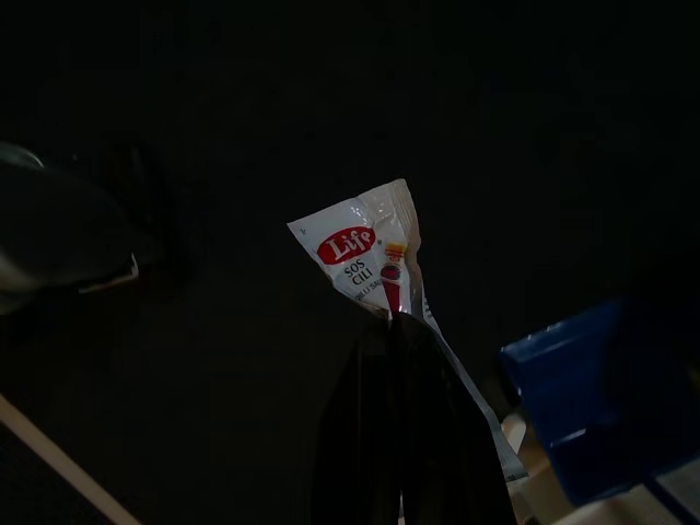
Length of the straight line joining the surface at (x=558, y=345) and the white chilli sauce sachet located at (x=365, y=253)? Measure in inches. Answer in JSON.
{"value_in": 22.6}

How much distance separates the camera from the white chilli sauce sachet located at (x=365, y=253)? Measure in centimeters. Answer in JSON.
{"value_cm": 11.6}

